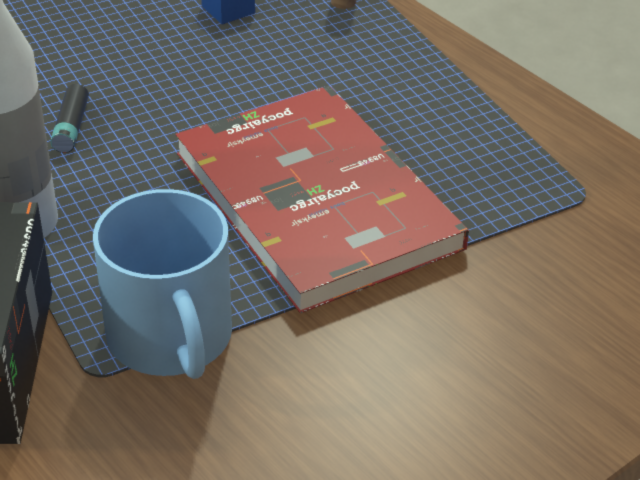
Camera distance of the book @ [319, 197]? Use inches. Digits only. 38.0
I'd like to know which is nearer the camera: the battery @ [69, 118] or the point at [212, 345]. point at [212, 345]
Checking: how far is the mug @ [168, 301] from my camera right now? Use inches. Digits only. 32.2
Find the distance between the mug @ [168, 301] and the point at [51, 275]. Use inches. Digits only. 5.7
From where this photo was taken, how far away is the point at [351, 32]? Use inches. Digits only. 45.6
